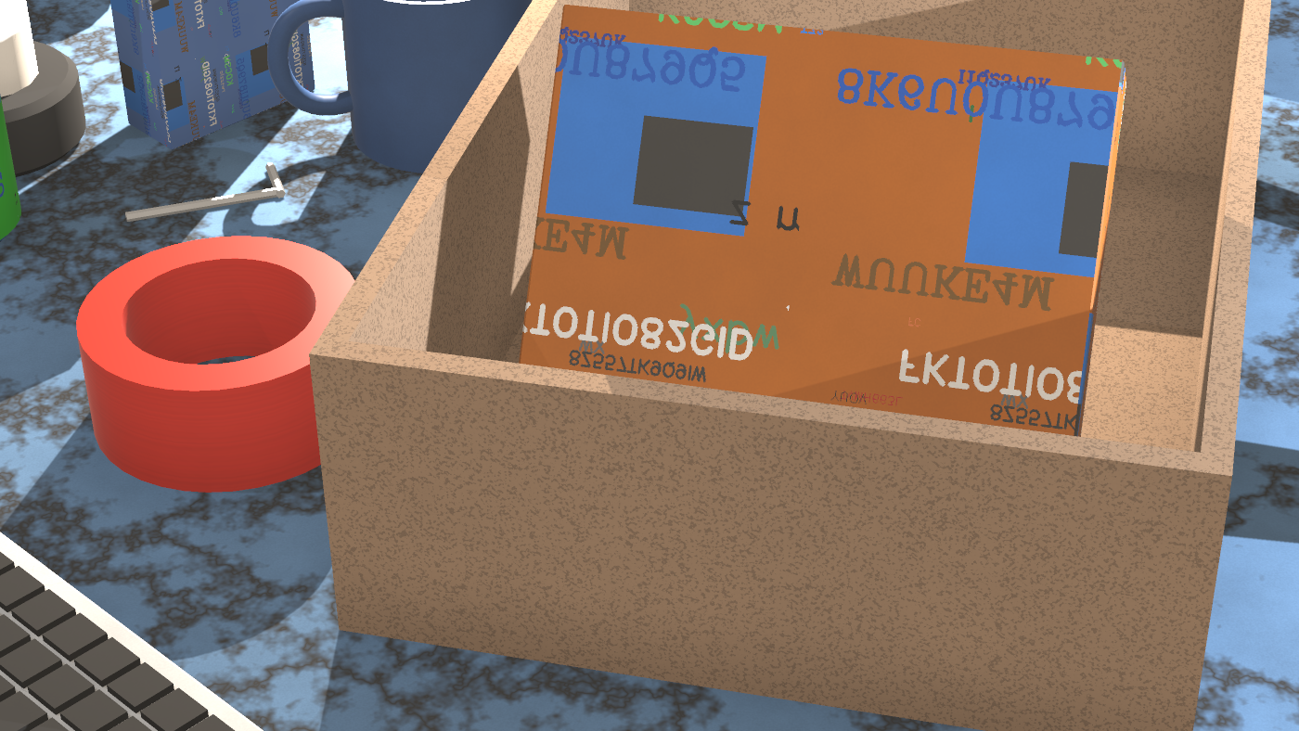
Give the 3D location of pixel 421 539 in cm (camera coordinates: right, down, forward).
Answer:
(-7.9, 6.0, 84.8)

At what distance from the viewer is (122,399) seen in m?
0.937

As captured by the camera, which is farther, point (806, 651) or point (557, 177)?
point (557, 177)

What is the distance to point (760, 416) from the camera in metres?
0.784

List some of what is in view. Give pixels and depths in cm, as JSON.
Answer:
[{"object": "hex key", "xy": [213, 201], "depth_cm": 112.4}, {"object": "box", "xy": [825, 216], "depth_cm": 87.5}]

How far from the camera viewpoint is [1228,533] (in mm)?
921

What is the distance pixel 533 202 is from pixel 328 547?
0.190 m

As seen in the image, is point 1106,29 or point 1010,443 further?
point 1106,29

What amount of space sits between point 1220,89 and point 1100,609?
1.281 ft

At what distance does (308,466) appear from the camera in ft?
3.145

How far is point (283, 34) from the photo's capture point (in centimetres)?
113.0

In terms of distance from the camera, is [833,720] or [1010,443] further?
[833,720]

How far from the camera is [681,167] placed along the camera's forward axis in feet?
2.904

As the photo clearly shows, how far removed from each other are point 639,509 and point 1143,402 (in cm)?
26.5

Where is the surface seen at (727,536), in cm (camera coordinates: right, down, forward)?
(2.6, 5.7, 81.4)

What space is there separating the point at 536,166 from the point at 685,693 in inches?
10.70

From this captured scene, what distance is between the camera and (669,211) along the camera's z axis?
34.88 inches

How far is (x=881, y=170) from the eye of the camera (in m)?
0.871
